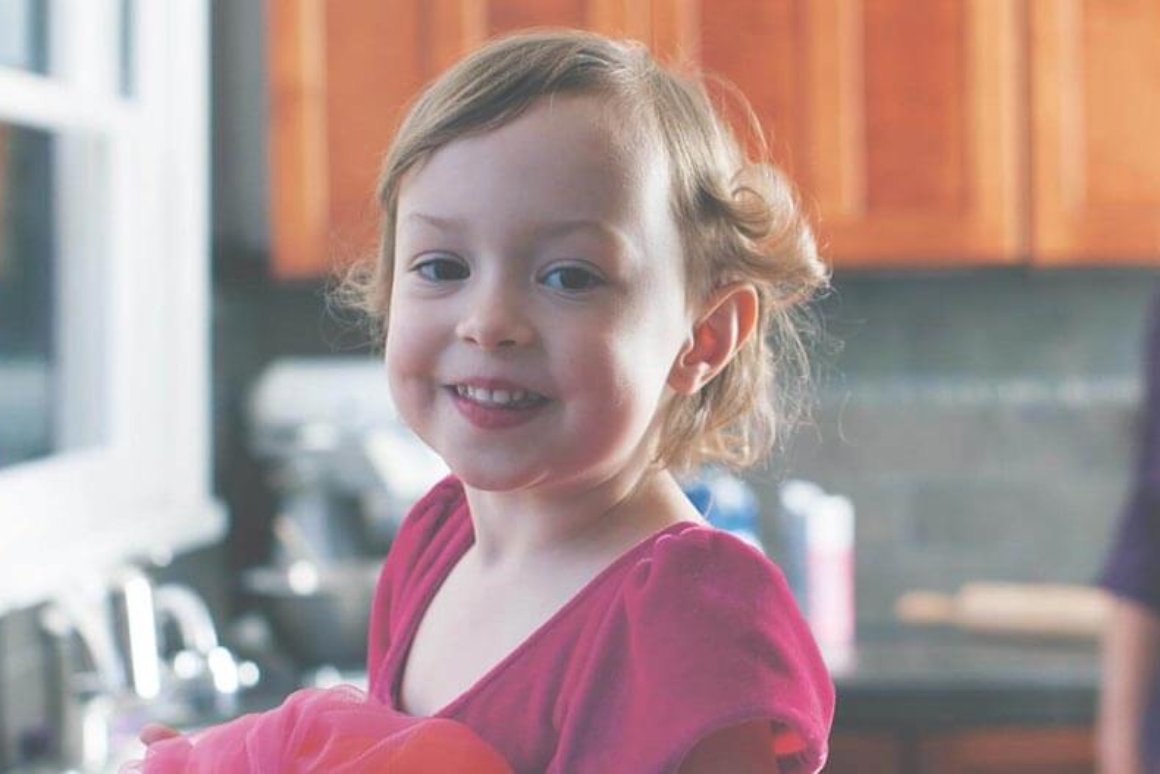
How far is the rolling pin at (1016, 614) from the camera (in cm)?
290.2
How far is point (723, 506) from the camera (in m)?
2.965
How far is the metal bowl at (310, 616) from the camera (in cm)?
281.4
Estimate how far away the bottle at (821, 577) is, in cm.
306.4
